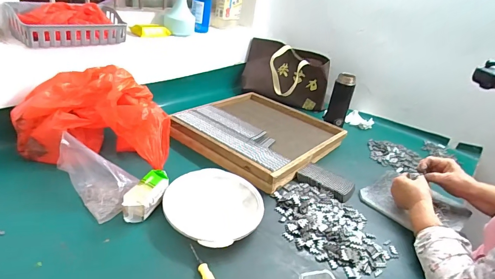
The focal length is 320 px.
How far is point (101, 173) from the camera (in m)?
0.624
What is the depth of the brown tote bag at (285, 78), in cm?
125.2
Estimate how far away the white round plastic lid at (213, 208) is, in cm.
66.8
